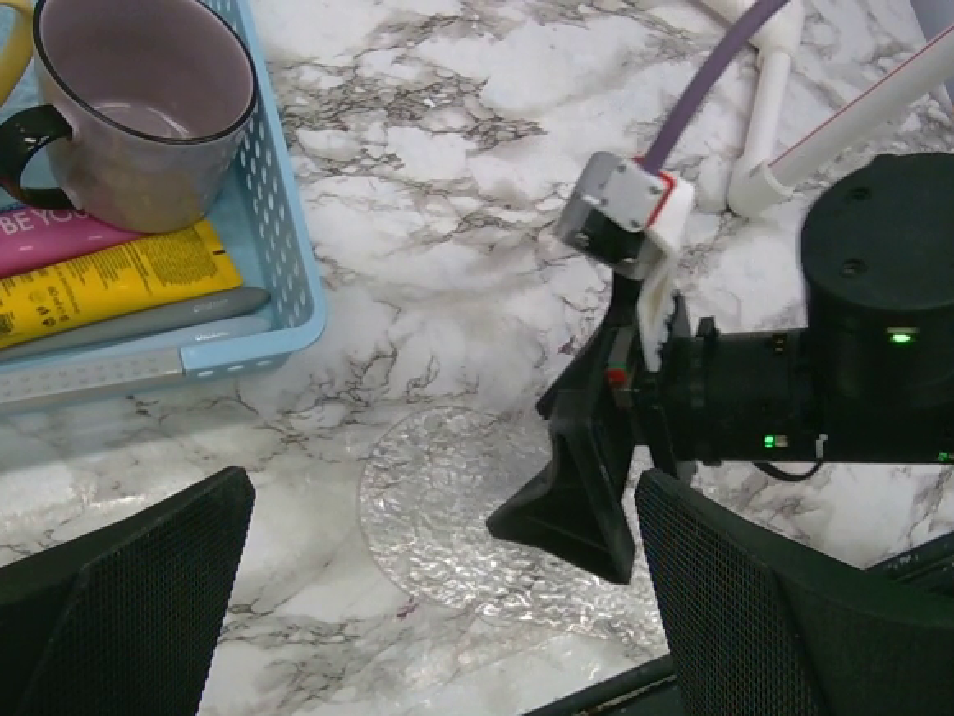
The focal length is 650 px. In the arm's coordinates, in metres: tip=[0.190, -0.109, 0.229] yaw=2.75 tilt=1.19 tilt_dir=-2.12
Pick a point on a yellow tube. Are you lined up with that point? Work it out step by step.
Yellow tube: at (97, 288)
Going straight down, the gripper lands at: (310, 546)
Gap right in the picture ≈ -0.116 m
Gap up in the picture ≈ 0.120 m
Picture right, in the arm's axes = (cos(yaw), sin(yaw)) = (cos(2.75), sin(2.75)) = (-0.924, 0.382)
Picture up, in the arm's axes = (-sin(yaw), cos(yaw)) = (-0.382, -0.924)
Move = gap right × picture right + gap up × picture up = -0.116 × (-0.924, 0.382) + 0.120 × (-0.382, -0.924) = (0.061, -0.155) m
Target = tip + move = (0.190, -0.109) + (0.061, -0.155) = (0.251, -0.264) m
Length of the move = √(0.061² + (-0.155)²) = 0.167 m
Lined up (within 0.02 m)? 0.167 ≥ 0.02, so no
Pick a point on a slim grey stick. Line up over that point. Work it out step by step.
Slim grey stick: at (140, 324)
Going straight down, the gripper lands at: (310, 546)
Gap right in the picture ≈ -0.096 m
Gap up in the picture ≈ 0.110 m
Picture right, in the arm's axes = (cos(yaw), sin(yaw)) = (cos(2.75), sin(2.75)) = (-0.924, 0.382)
Picture up, in the arm's axes = (-sin(yaw), cos(yaw)) = (-0.382, -0.924)
Move = gap right × picture right + gap up × picture up = -0.096 × (-0.924, 0.382) + 0.110 × (-0.382, -0.924) = (0.047, -0.138) m
Target = tip + move = (0.190, -0.109) + (0.047, -0.138) = (0.237, -0.247) m
Length of the move = √(0.047² + (-0.138)²) = 0.146 m
Lined up before moving (within 0.02 m)? 0.146 ≥ 0.02, so no
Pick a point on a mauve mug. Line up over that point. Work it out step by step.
Mauve mug: at (146, 105)
Going straight down, the gripper lands at: (310, 546)
Gap right in the picture ≈ -0.108 m
Gap up in the picture ≈ 0.231 m
Picture right, in the arm's axes = (cos(yaw), sin(yaw)) = (cos(2.75), sin(2.75)) = (-0.924, 0.382)
Picture up, in the arm's axes = (-sin(yaw), cos(yaw)) = (-0.382, -0.924)
Move = gap right × picture right + gap up × picture up = -0.108 × (-0.924, 0.382) + 0.231 × (-0.382, -0.924) = (0.012, -0.255) m
Target = tip + move = (0.190, -0.109) + (0.012, -0.255) = (0.202, -0.364) m
Length of the move = √(0.012² + (-0.255)²) = 0.255 m
Lined up before moving (within 0.02 m)? 0.255 ≥ 0.02, so no
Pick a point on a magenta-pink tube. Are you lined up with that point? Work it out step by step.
Magenta-pink tube: at (22, 248)
Going straight down, the gripper lands at: (310, 546)
Gap right in the picture ≈ -0.149 m
Gap up in the picture ≈ 0.134 m
Picture right, in the arm's axes = (cos(yaw), sin(yaw)) = (cos(2.75), sin(2.75)) = (-0.924, 0.382)
Picture up, in the arm's axes = (-sin(yaw), cos(yaw)) = (-0.382, -0.924)
Move = gap right × picture right + gap up × picture up = -0.149 × (-0.924, 0.382) + 0.134 × (-0.382, -0.924) = (0.086, -0.181) m
Target = tip + move = (0.190, -0.109) + (0.086, -0.181) = (0.276, -0.290) m
Length of the move = √(0.086² + (-0.181)²) = 0.200 m
Lined up (within 0.02 m)? 0.200 ≥ 0.02, so no
